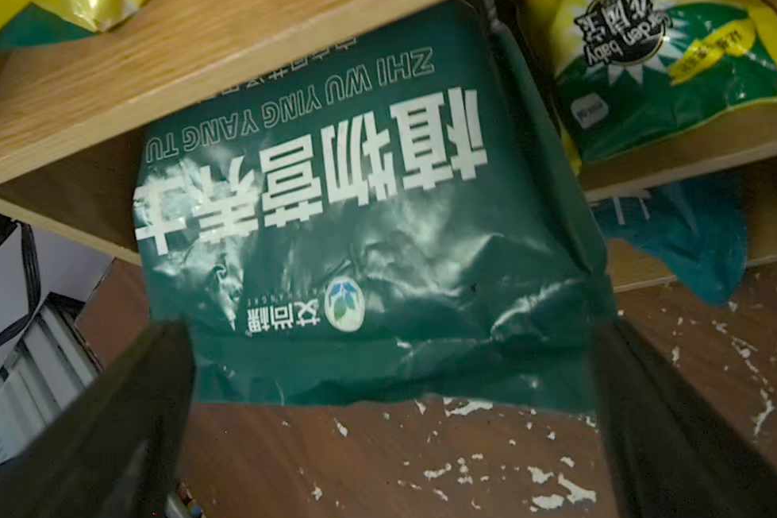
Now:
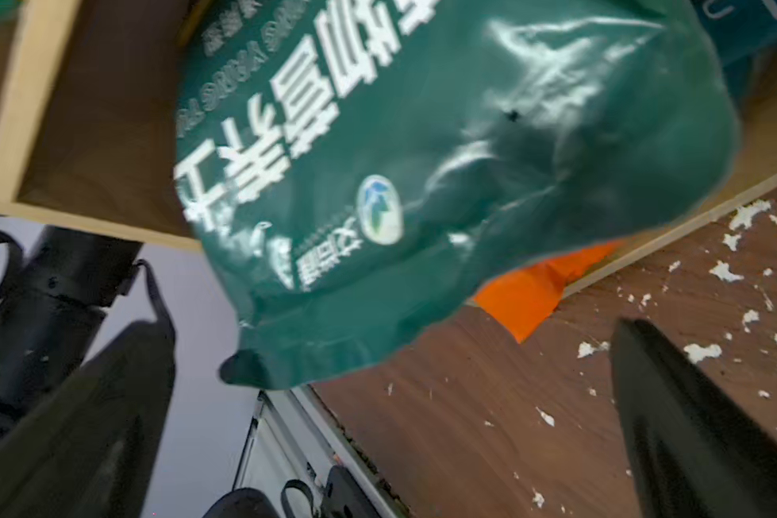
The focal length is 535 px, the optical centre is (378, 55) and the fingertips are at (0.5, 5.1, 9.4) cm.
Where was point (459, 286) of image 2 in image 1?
[392, 378]
